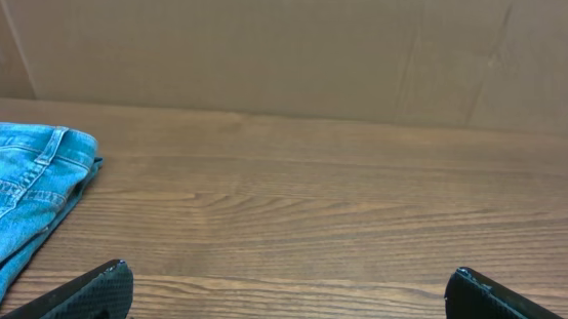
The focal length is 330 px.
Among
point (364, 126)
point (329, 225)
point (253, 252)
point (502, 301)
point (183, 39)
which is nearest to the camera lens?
point (502, 301)

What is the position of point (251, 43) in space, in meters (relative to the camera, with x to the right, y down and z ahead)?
(-0.054, -0.192, 0.555)

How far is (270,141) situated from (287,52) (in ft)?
0.515

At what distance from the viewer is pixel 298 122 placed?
599 millimetres

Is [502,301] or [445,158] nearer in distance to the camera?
[502,301]

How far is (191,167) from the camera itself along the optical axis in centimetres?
44.7

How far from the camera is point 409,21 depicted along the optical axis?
1.750 feet

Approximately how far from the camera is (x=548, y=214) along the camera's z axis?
1.341 ft

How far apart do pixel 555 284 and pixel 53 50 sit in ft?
2.495

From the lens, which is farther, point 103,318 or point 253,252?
point 253,252

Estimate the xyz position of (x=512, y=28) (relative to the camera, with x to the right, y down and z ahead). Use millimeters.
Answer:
(377, -217, 537)

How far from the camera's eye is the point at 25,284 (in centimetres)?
27.6

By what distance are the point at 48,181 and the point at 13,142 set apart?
65 mm

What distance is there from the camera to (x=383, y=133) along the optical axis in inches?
22.88

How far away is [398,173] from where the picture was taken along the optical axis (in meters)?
0.470

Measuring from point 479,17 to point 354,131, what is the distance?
10.66 inches

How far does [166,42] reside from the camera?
556mm

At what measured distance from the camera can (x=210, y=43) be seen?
55.6cm

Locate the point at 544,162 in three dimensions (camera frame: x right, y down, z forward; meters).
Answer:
(0.427, 0.005, 0.530)

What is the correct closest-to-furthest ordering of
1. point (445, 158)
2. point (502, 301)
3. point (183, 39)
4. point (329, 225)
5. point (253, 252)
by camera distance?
point (502, 301), point (253, 252), point (329, 225), point (445, 158), point (183, 39)

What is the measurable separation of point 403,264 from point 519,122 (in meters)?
0.481

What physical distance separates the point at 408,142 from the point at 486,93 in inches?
7.29

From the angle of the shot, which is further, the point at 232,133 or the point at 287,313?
the point at 232,133
